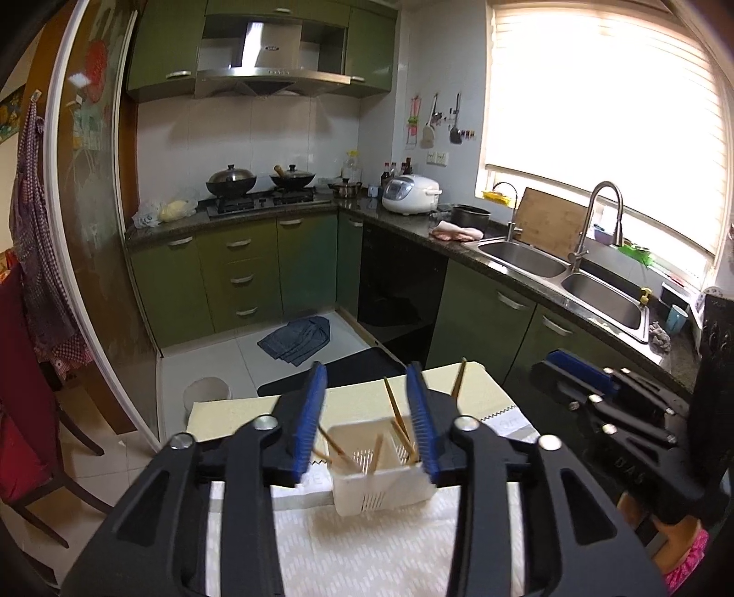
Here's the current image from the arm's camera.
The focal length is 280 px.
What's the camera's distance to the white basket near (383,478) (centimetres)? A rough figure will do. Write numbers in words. twenty-three centimetres
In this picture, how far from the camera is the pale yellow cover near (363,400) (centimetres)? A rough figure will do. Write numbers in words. forty-nine centimetres
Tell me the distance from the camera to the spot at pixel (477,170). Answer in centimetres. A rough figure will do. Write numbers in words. one hundred forty-one centimetres
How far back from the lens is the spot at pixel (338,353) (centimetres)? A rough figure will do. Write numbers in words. one hundred sixty-nine centimetres
